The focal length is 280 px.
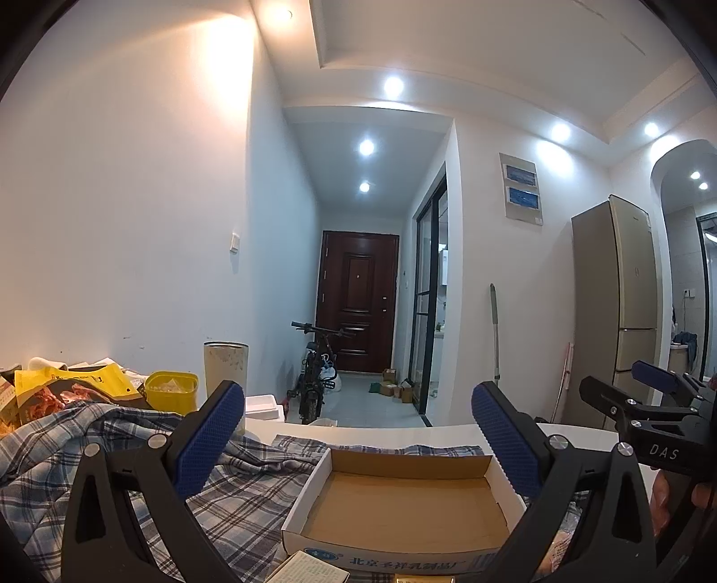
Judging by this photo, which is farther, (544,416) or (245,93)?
(544,416)

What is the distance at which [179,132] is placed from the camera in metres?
0.664

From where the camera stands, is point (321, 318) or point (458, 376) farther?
point (321, 318)

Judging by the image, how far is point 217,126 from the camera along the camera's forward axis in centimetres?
88.7

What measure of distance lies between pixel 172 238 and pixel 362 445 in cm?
87.2

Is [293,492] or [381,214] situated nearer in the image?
[293,492]

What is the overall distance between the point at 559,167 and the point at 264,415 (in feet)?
8.611

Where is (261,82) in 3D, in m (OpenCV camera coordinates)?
(-0.563, -1.279, 1.150)

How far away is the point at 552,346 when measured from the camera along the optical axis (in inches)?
58.31

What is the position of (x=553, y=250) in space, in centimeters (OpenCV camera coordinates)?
(133.4, -35.8, 151.2)

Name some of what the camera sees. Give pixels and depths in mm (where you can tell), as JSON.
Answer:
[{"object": "tall cream canister", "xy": [225, 372], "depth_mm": 403}, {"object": "blue plaid shirt", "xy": [242, 489], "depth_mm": 265}, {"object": "bicycle", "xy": [318, 372], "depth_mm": 2438}, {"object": "white table", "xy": [386, 434], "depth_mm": 500}, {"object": "shallow cardboard tray box", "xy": [403, 507], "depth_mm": 259}, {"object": "fridge", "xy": [623, 310]}]

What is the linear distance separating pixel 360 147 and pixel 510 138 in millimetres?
1321

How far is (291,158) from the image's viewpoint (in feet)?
6.830

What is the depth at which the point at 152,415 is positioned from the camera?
26.8cm

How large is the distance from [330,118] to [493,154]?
1.217 metres

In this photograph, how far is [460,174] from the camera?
1552mm

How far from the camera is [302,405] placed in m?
1.829

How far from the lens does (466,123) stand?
1.560m
